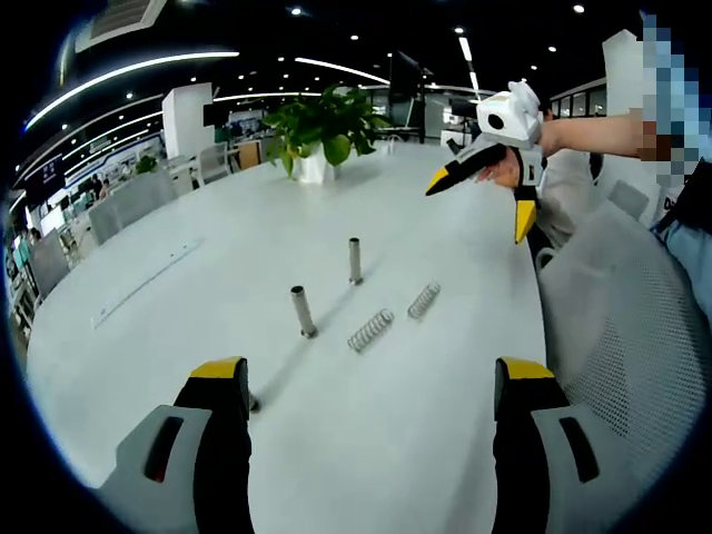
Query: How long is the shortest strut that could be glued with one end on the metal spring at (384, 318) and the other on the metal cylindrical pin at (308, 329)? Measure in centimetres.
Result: 3.2 centimetres.
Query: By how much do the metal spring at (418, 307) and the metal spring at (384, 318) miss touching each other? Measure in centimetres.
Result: 1.6 centimetres.
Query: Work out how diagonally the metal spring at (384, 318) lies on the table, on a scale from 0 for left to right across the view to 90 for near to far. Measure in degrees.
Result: 47°.
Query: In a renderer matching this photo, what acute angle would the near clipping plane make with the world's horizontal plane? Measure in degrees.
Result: 54°.
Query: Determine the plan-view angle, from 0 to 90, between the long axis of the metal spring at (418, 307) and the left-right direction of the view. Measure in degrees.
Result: 48°.
